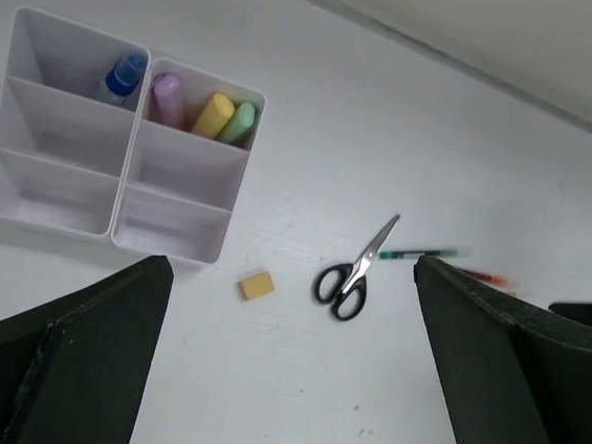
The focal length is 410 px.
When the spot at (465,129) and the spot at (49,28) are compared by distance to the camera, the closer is the spot at (49,28).
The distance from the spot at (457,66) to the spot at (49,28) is 53.1 cm.
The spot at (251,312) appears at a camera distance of 44.6 cm.
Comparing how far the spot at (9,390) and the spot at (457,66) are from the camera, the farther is the spot at (457,66).
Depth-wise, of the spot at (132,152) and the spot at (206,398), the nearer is the spot at (132,152).
